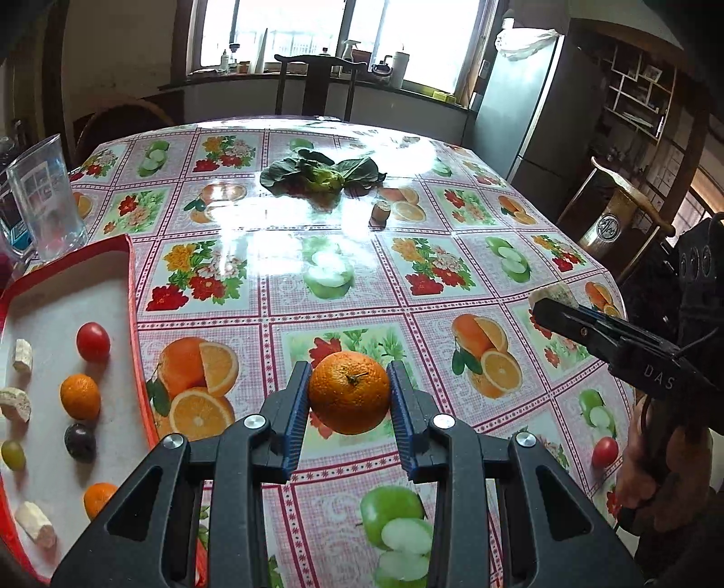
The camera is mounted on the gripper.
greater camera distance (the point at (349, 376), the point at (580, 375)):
The point at (580, 375).
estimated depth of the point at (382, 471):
153mm.
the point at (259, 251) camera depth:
267mm.
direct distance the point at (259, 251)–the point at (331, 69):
1370mm.
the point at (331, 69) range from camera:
1069mm.
